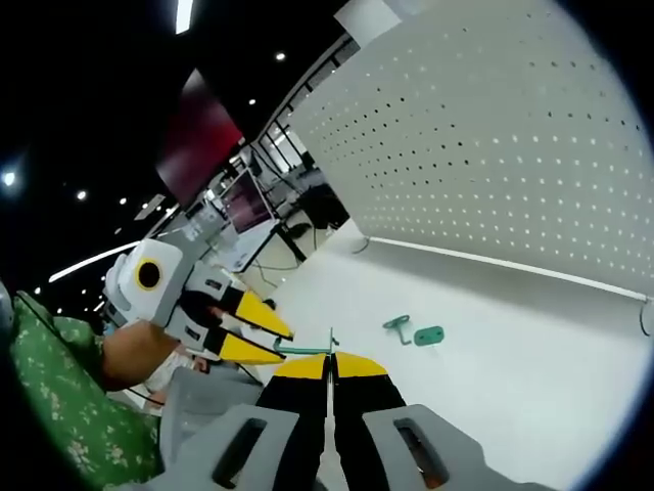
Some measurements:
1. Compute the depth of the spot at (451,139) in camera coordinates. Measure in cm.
21.1
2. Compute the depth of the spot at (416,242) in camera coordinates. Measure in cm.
42.6
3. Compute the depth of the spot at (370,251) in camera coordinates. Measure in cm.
52.8
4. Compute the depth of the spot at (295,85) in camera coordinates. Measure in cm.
367.9
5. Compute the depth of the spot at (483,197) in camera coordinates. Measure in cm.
23.2
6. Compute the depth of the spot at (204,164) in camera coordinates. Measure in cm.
64.2
